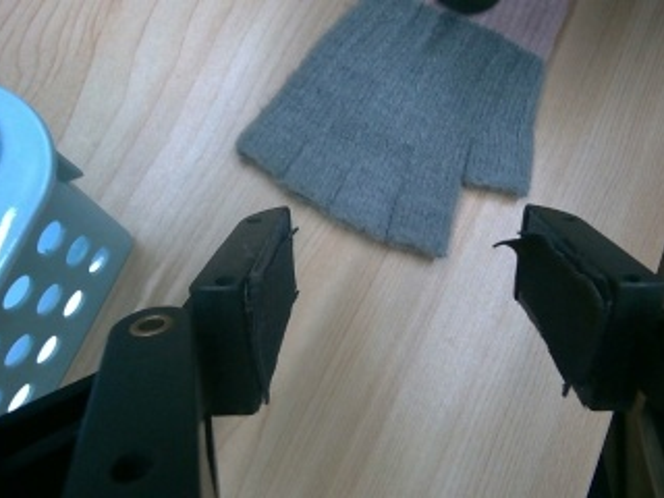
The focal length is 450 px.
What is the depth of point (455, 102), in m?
0.20
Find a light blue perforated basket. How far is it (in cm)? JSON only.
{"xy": [34, 316], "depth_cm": 12.1}
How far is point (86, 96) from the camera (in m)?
0.18
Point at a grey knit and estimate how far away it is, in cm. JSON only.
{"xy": [395, 121], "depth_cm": 19.3}
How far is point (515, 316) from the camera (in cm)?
18.4
